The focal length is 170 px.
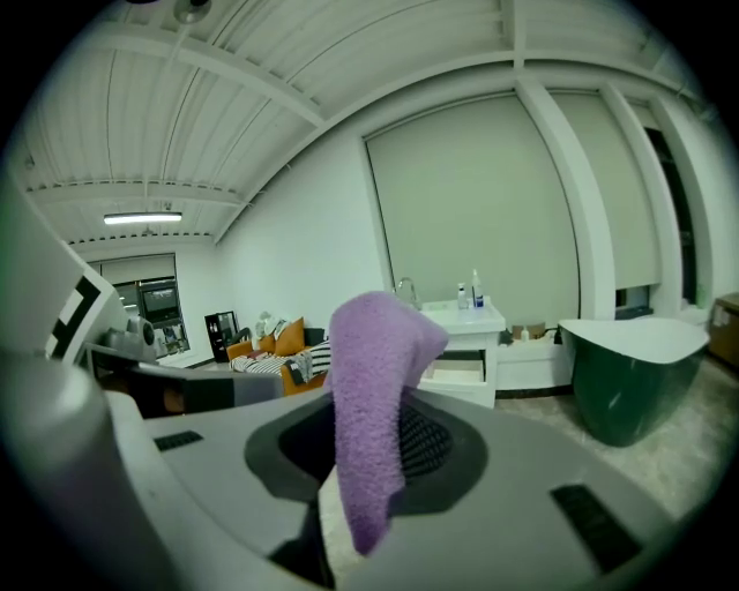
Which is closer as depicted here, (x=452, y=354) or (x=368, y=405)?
(x=368, y=405)

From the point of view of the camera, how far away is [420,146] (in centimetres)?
123.3

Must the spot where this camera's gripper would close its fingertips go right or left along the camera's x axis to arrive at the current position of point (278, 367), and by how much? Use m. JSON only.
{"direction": "left", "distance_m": 0.905}

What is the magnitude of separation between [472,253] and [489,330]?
2.622 ft

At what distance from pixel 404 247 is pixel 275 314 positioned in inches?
76.06

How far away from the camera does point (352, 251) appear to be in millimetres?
1515

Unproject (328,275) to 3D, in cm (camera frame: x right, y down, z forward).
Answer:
(-42.1, -22.8, 168.4)

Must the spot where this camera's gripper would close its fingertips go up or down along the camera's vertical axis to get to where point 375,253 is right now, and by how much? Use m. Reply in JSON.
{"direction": "up", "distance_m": 0.426}

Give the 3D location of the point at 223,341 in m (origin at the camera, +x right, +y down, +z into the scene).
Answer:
(-3.024, 0.875, 2.894)

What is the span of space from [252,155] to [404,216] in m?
2.044

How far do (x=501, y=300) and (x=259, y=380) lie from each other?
5.006 feet

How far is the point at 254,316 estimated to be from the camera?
2616mm

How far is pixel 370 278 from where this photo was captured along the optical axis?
1.471 m

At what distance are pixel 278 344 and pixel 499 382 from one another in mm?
2181

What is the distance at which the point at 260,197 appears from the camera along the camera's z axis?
217.7cm

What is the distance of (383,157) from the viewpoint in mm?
1409

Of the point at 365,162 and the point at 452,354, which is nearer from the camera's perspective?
the point at 452,354

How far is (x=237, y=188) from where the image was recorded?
2.042 meters

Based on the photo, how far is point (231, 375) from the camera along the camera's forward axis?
0.291ft

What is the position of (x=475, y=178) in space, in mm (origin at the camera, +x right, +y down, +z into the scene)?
(823, -952, 1100)

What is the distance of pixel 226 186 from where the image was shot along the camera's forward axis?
1.889 metres

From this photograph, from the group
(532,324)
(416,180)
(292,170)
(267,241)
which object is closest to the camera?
(532,324)

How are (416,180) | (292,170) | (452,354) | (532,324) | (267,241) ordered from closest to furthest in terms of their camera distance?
(452,354), (532,324), (416,180), (292,170), (267,241)

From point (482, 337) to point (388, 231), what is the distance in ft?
3.858

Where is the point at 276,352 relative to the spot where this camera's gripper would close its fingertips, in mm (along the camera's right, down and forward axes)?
(-1107, 587, 1754)

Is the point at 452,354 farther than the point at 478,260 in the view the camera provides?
No

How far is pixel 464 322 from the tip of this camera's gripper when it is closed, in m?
0.743
